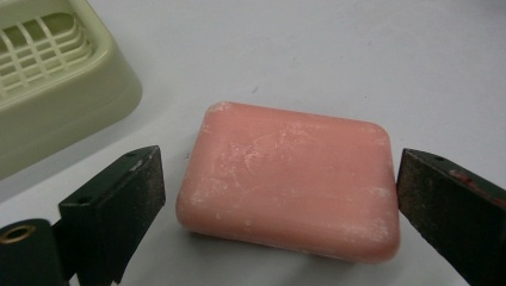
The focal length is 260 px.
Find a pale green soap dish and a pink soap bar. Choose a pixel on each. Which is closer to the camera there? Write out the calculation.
Pale green soap dish: at (71, 89), depth ≈ 11.0 cm
Pink soap bar: at (289, 186), depth ≈ 7.9 cm
Comparison: 7.9 < 11.0
Closer: pink soap bar
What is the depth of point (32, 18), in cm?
14.5
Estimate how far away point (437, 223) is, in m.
0.07
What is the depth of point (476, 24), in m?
0.19
